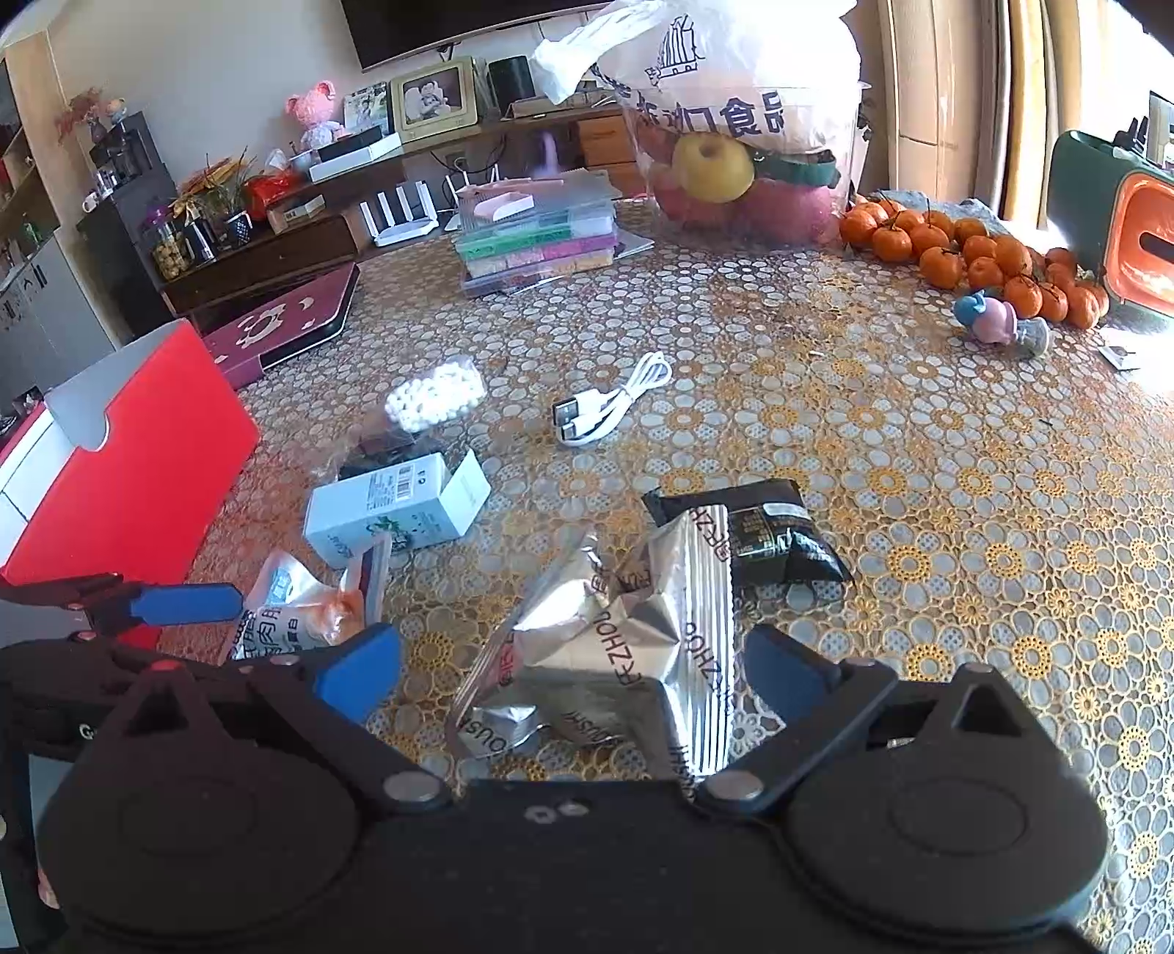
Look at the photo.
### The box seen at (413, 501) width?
Approx. 3.9 centimetres

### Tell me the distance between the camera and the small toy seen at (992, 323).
Approx. 25.8 centimetres

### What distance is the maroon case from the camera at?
Approx. 45.2 centimetres

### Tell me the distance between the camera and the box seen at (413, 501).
Approx. 22.9 centimetres

